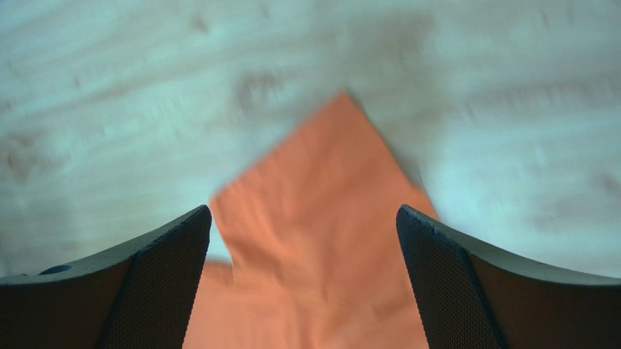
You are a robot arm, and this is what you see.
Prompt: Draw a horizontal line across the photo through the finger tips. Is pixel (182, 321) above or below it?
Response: Below.

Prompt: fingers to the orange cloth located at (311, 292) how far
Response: 0.148 meters.

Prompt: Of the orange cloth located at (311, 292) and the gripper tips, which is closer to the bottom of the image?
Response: The orange cloth located at (311, 292).

